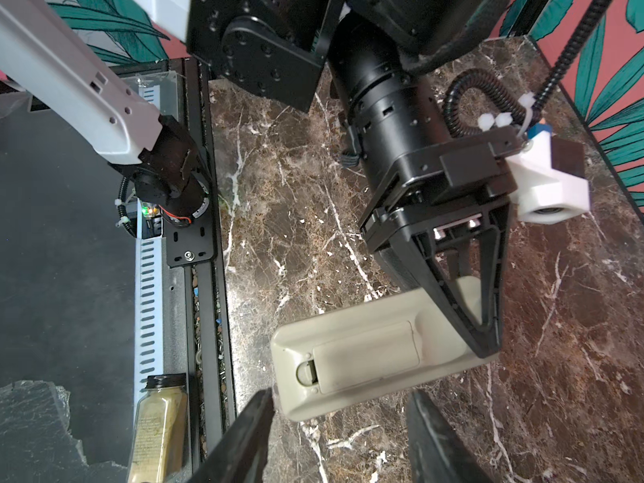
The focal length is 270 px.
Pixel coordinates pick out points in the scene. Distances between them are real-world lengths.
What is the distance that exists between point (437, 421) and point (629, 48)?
28.98 inches

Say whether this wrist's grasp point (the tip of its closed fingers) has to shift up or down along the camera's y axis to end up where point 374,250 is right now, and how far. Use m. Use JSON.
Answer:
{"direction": "up", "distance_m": 0.047}

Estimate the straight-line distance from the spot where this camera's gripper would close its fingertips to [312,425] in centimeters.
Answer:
31.0

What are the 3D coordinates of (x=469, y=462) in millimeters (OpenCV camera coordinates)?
(34, 48, 59)

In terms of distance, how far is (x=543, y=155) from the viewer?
16.5 centimetres

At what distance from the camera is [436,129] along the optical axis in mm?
153

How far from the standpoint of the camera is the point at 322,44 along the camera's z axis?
5.87 inches

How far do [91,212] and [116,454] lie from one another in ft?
1.099

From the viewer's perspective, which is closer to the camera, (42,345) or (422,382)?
(422,382)

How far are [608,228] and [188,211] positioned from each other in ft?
2.272

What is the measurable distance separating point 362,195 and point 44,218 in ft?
1.680

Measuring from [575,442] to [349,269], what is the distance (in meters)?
0.373

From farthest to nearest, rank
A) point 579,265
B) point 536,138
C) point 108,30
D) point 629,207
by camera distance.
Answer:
point 108,30 > point 629,207 > point 579,265 > point 536,138

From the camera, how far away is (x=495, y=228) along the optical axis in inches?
5.56

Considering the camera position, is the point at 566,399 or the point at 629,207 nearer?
the point at 566,399

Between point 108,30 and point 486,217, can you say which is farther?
point 108,30

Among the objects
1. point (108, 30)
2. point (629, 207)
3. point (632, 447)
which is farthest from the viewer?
point (108, 30)

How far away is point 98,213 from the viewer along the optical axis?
0.460m

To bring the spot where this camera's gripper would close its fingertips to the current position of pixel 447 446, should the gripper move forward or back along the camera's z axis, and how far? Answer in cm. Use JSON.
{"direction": "back", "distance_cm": 2.9}

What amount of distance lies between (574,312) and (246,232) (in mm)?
525

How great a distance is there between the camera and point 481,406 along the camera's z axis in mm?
350

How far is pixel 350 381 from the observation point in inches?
5.48

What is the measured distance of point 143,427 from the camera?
31.3 centimetres

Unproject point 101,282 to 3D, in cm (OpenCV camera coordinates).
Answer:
(-32.5, 5.8, 41.9)

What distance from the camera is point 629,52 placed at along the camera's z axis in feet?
1.500

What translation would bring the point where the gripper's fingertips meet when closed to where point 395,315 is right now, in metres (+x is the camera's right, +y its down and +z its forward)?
(0.037, -0.015, 0.056)

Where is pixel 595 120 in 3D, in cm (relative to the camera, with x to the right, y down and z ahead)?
(55.5, -23.0, 52.4)
